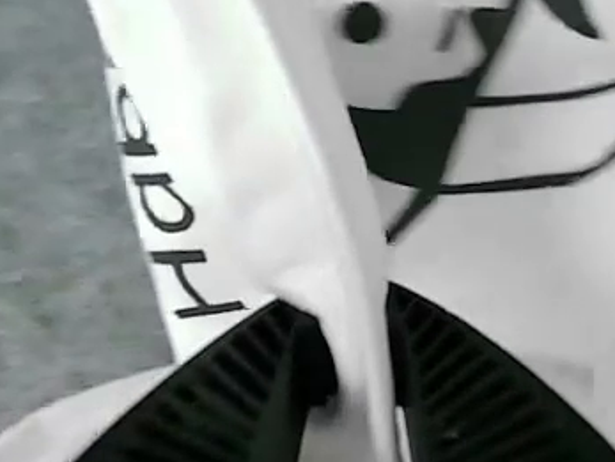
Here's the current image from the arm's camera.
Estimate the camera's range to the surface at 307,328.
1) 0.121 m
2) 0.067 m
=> 1
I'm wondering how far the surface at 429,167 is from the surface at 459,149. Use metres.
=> 0.008 m
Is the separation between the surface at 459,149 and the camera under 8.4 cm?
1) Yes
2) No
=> 2
